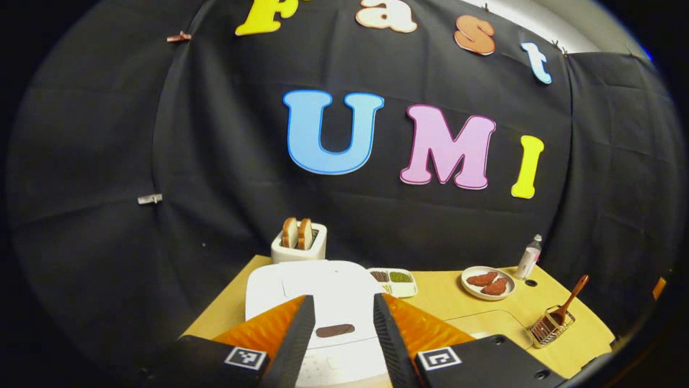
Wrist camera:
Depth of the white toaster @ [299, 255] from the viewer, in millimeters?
558 millimeters
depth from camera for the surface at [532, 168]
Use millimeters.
698 millimeters
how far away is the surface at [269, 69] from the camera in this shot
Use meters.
0.661 meters
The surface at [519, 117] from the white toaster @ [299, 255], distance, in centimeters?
96.0 centimeters
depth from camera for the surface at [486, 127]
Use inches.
27.2 inches
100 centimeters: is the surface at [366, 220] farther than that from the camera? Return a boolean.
false
